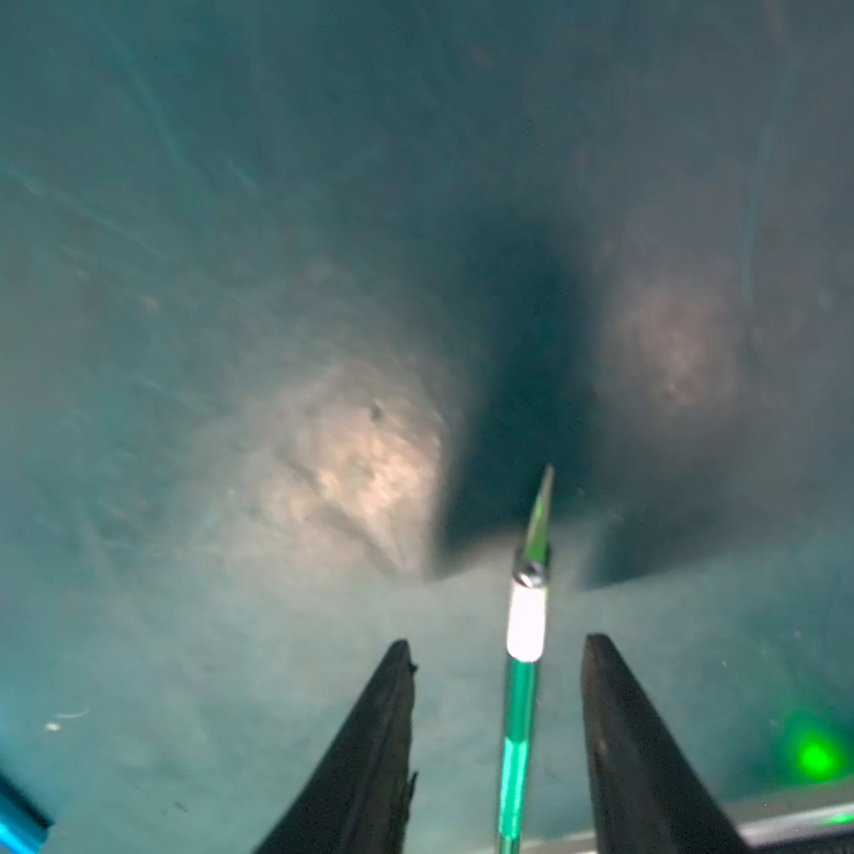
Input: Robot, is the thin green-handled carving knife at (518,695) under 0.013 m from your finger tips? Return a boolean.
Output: false
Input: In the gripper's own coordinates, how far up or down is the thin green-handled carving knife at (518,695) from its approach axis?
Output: down 0.027 m
